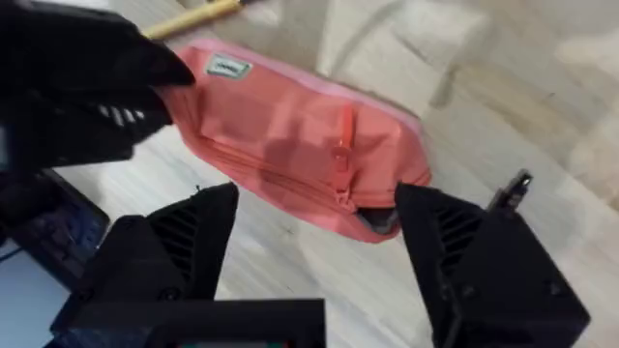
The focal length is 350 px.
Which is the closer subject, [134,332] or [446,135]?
[134,332]

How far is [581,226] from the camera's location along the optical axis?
269 millimetres

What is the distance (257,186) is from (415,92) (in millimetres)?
139

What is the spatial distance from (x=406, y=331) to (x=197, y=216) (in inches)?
11.67

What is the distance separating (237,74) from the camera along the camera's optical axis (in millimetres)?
258

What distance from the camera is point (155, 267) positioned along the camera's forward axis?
11.7cm

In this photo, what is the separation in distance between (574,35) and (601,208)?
0.127 m

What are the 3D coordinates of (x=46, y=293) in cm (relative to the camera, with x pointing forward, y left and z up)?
(190.3, 143.5, -67.1)

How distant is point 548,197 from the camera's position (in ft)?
0.882

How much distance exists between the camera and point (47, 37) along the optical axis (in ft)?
0.592

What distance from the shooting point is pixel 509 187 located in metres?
0.274

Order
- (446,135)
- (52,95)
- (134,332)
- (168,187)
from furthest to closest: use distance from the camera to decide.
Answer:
(168,187) → (446,135) → (52,95) → (134,332)

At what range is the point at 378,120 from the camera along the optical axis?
0.231 metres

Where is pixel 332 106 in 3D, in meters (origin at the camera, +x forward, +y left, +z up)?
(0.240, -0.013, 0.042)

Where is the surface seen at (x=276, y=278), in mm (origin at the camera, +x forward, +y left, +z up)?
(395, 42, -123)

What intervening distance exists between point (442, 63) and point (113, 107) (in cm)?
22.6

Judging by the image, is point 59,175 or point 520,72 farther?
point 59,175

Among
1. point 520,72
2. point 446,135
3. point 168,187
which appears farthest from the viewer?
point 168,187

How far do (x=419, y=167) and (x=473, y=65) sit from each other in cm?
8.8

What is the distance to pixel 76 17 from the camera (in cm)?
18.8

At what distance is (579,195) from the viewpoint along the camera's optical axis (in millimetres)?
261

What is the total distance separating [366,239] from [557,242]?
0.539ft

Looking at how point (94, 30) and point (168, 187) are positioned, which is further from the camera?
point (168, 187)
